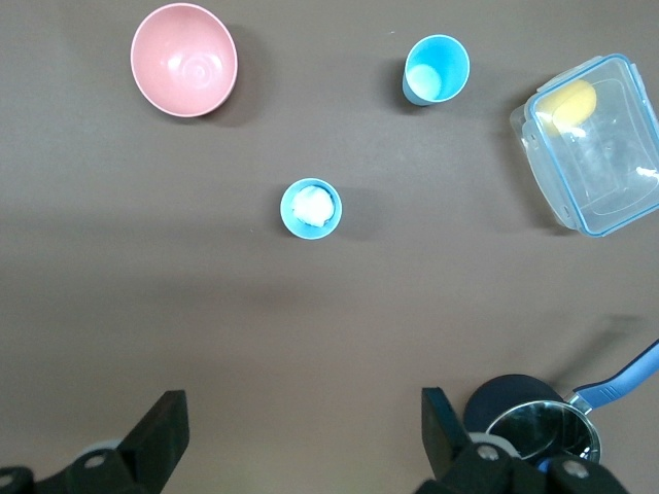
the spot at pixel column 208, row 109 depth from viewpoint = 51.0 cm
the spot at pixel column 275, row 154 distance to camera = 56.3 cm
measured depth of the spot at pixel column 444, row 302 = 59.7 cm
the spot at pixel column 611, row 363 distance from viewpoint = 61.3 cm
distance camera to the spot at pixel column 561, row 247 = 58.1 cm
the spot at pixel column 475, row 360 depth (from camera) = 61.4 cm
